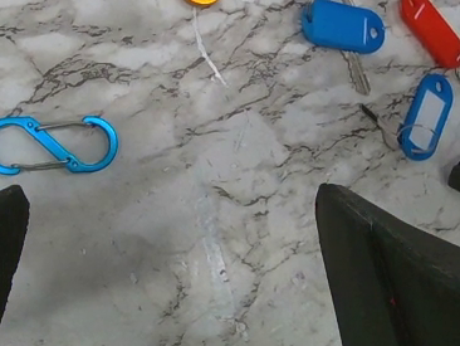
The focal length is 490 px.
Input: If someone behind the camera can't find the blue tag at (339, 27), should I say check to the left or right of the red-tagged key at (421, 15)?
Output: Left
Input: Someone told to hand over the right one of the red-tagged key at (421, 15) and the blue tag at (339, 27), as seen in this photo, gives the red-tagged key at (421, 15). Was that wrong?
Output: No
